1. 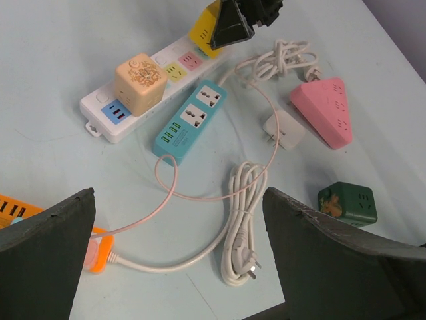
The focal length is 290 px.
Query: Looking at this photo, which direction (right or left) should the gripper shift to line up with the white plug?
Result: right
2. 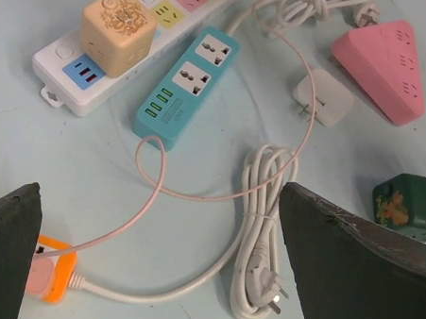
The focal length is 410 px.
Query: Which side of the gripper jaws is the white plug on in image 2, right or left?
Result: right
